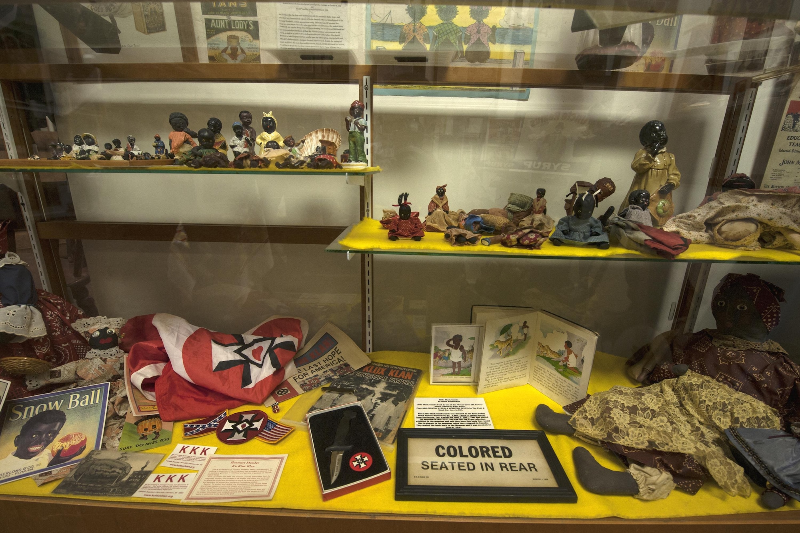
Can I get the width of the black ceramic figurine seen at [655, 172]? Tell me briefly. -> Around 8.0 cm across.
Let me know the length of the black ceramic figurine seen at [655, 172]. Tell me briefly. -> Maybe 18.8 cm.
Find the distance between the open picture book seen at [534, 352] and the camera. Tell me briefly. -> Around 87.2 cm.
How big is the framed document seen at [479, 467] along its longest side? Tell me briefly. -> 26.8 cm or so.
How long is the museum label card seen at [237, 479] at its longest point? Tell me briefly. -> 14.8 cm.
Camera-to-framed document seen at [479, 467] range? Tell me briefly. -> Roughly 66.8 cm.
